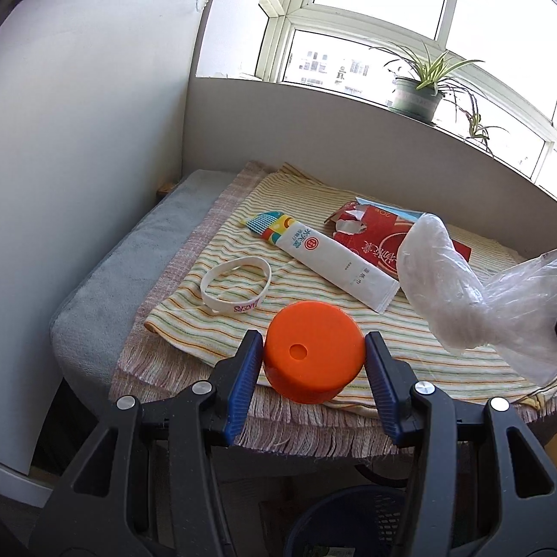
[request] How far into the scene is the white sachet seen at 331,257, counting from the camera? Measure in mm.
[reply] 265 mm
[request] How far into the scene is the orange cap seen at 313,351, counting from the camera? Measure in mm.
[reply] 104 mm
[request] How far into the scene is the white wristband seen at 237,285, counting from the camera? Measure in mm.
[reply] 233 mm
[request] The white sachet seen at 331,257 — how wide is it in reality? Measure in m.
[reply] 0.039 m
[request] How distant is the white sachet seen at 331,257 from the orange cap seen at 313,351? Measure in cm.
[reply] 16.9 cm
